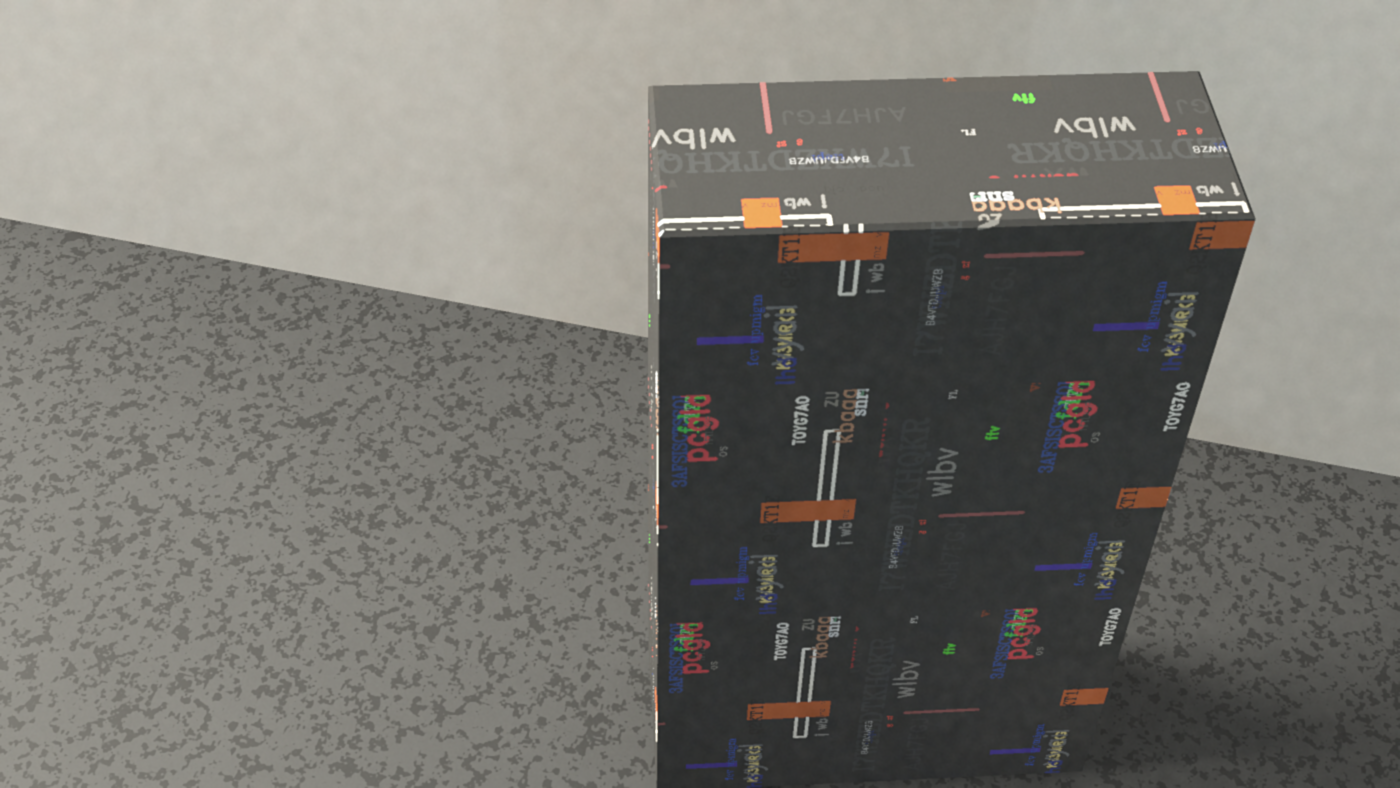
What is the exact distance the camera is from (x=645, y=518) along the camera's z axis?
0.472 m

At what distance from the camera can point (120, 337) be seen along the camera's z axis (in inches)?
20.05

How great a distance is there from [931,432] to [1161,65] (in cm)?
12.3

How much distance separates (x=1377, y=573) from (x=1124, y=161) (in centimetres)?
19.8

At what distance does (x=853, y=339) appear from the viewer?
1.043ft

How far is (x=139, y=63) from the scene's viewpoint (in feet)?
1.586

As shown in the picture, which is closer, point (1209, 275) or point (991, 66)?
point (1209, 275)

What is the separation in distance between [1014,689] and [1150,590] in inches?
2.97

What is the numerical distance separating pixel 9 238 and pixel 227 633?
0.155 meters

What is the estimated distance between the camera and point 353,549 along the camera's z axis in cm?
46.4

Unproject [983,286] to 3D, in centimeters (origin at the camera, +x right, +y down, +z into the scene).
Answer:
(4.6, -1.7, 31.1)

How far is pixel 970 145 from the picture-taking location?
31.3 centimetres

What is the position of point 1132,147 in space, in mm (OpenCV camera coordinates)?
(70, -40, 313)

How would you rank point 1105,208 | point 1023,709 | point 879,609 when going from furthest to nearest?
point 1023,709 > point 879,609 > point 1105,208

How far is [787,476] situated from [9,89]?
268mm

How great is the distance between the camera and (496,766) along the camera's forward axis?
16.71 inches

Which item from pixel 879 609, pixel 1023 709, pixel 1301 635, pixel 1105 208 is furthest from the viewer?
pixel 1301 635

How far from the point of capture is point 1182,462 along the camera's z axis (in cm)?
48.7

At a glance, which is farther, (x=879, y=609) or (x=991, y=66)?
(x=991, y=66)

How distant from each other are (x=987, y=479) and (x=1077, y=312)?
0.043 metres

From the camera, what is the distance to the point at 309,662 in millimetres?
442

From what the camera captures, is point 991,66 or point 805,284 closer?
point 805,284

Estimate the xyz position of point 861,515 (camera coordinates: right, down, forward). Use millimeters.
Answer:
(29, 22, 353)
